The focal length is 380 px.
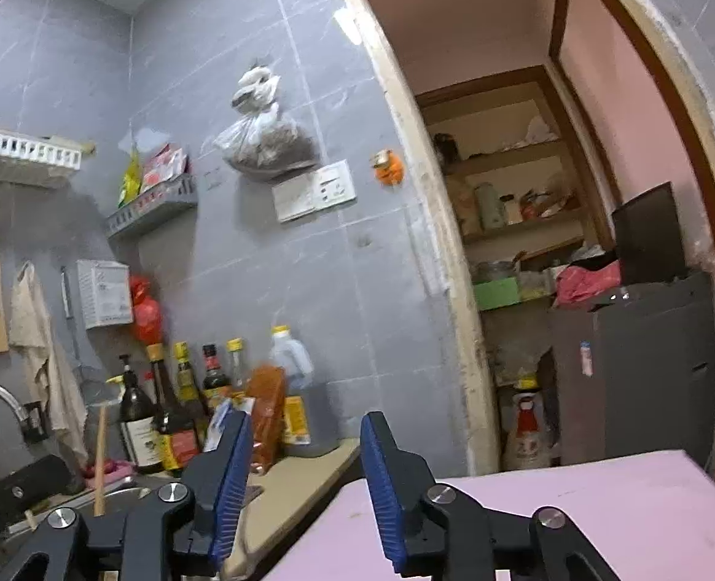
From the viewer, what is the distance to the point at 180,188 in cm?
79.2

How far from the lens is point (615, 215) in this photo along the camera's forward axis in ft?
4.199

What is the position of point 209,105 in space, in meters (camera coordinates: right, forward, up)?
(-0.362, 0.844, 0.492)

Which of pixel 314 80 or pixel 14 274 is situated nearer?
pixel 14 274

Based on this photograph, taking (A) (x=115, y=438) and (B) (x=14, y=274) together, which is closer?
(B) (x=14, y=274)

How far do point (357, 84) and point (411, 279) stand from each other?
0.429 meters

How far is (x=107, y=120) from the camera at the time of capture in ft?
2.841

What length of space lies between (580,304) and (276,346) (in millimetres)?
1077

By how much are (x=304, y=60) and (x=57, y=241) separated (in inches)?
28.15

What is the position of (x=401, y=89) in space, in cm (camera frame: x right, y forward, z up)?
(10.4, 70.8, 41.8)

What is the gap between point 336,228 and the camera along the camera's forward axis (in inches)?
29.00

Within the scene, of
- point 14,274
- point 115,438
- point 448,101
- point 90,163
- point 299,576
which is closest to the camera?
point 299,576

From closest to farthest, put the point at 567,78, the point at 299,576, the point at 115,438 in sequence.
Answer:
the point at 299,576 < the point at 115,438 < the point at 567,78

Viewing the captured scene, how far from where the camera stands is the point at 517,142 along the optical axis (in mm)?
1827

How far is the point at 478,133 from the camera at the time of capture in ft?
6.288

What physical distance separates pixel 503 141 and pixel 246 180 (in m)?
1.609

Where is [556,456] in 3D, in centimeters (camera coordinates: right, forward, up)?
(89.8, 136.9, -68.2)

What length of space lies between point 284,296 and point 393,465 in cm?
69.9

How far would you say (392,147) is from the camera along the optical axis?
705 millimetres

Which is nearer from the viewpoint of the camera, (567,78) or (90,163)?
(90,163)

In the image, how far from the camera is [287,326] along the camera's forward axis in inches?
30.15

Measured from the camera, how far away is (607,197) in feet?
5.055

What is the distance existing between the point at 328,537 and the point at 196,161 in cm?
86.6
